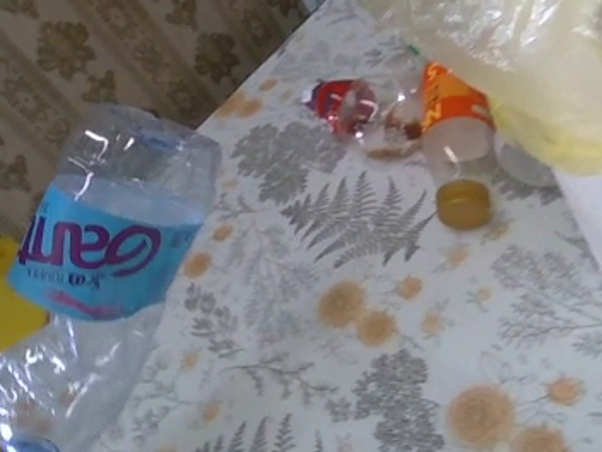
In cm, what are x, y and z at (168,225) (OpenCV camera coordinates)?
(-5.7, -0.1, 29.2)

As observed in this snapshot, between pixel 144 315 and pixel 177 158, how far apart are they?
7.3 centimetres

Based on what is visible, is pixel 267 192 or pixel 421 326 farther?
pixel 267 192

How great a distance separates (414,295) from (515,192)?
0.370 feet

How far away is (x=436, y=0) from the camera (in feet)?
0.741

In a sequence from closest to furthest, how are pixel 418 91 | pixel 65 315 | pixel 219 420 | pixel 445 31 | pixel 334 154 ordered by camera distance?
pixel 445 31, pixel 65 315, pixel 219 420, pixel 418 91, pixel 334 154

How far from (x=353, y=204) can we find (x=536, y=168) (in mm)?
170

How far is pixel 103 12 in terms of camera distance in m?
0.762

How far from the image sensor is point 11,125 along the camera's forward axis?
741 millimetres

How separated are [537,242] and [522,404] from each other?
0.122m

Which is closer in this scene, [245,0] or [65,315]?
[65,315]

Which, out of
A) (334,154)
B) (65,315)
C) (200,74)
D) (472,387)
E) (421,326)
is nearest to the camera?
(65,315)

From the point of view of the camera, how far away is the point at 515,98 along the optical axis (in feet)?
0.795

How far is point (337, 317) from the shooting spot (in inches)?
20.59

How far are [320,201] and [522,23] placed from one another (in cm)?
41.0

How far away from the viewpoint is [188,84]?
2.812ft

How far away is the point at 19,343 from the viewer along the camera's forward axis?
0.295m

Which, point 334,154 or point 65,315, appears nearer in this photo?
point 65,315

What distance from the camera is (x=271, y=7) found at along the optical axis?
0.895m

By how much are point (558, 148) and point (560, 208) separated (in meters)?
0.220

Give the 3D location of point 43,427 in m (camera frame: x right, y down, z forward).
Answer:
(-0.115, 0.089, 0.308)

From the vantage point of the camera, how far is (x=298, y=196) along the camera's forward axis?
2.087 feet

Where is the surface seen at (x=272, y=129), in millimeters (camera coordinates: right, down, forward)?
(-30, -106, 726)
